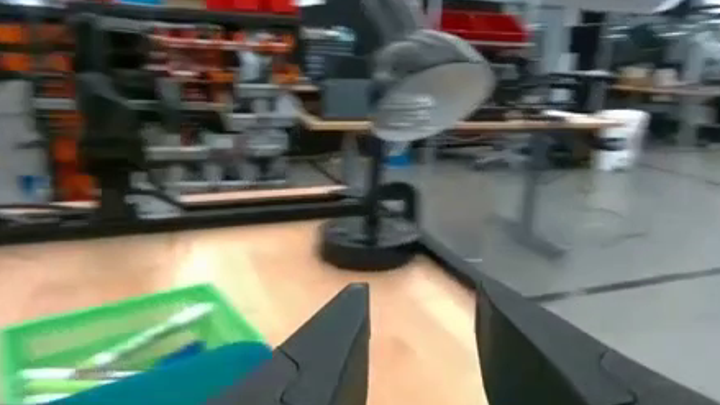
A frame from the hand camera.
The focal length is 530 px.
Which is the far one, the spot at (609, 305) or the spot at (699, 63)? Reply in plain English.
Answer:
Looking at the spot at (609, 305) and the spot at (699, 63), the one further back is the spot at (699, 63).
Report the depth value at the spot at (701, 256). Reply in plain English.
Answer:
Seen from the camera, the spot at (701, 256) lies at a depth of 3.02 metres.
For the log: distance between the spot at (292, 233) and the spot at (609, 305)? Reply in plain English.
Answer:
The segment joining the spot at (292, 233) and the spot at (609, 305) has a length of 2.12 metres.
Depth-wise, which is further back, the spot at (292, 233) or the spot at (248, 113)? Reply in plain English.
Answer:
Comparing the spot at (292, 233) with the spot at (248, 113), the object at greater depth is the spot at (248, 113).
